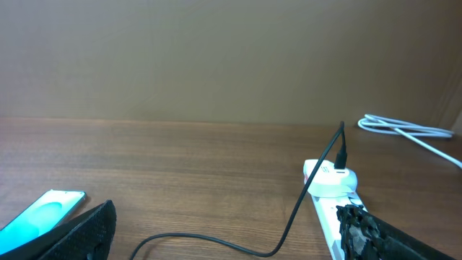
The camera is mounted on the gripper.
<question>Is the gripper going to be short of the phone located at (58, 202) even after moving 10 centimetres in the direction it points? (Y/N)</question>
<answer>Y</answer>
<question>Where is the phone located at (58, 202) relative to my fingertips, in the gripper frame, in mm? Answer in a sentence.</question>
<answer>Move the gripper 256 millimetres left, 173 millimetres down and 197 millimetres forward.</answer>
